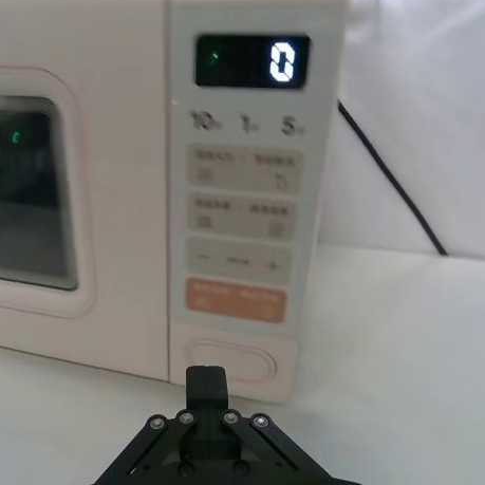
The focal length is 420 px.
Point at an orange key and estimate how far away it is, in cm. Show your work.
Pixel: (235, 300)
Endpoints: (186, 293), (285, 307)
Size in the image = √((285 − 186)² + (307 − 293)²) = 100 px
Physical size ≈ 5.8 cm
Distance = focal length × physical size ÷ size in the image = 420 × 5.8 ÷ 100 = 24.4 cm
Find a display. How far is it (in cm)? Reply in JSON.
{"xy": [254, 63], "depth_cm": 18.8}
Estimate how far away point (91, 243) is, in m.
0.253
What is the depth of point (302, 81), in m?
0.187
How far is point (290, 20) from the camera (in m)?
0.178
